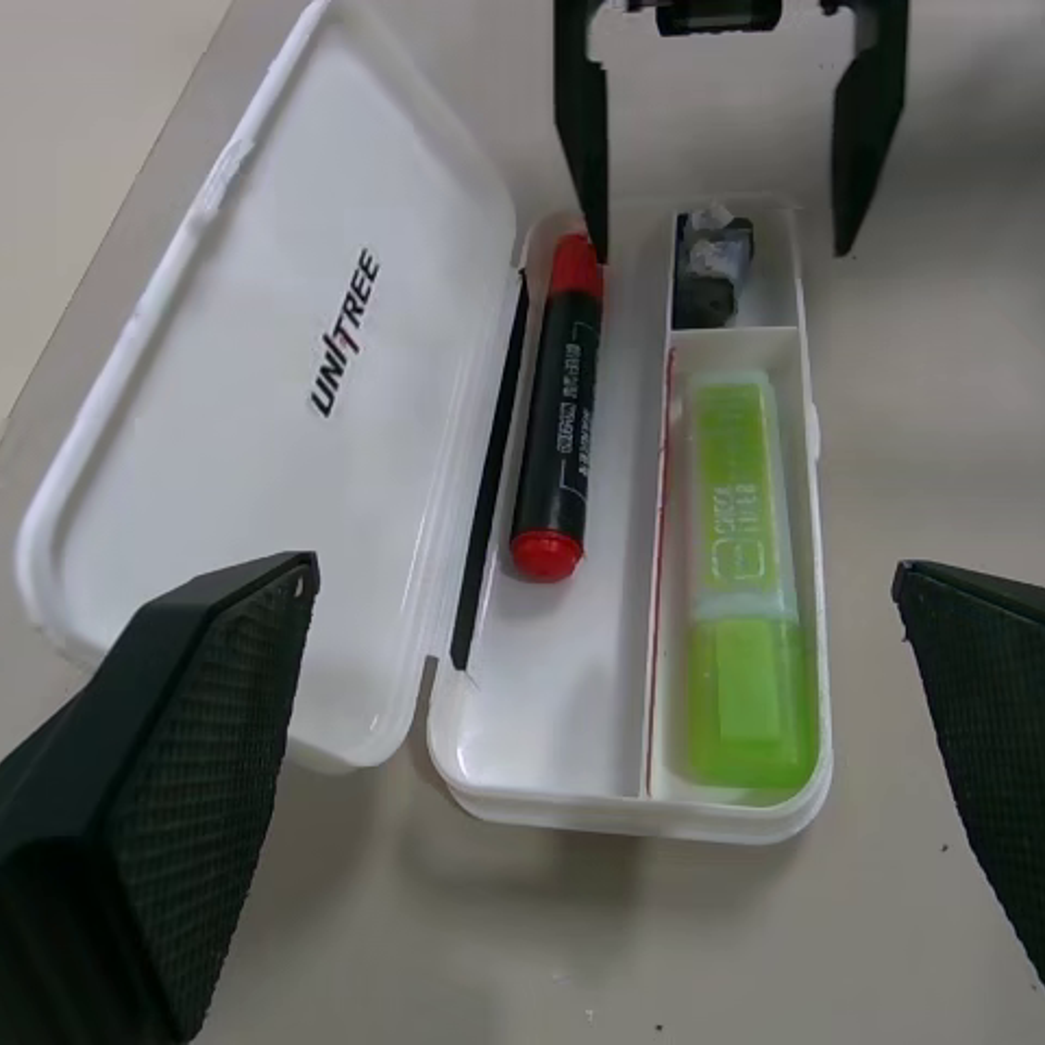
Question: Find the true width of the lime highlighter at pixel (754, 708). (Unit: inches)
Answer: Roughly 1.0in

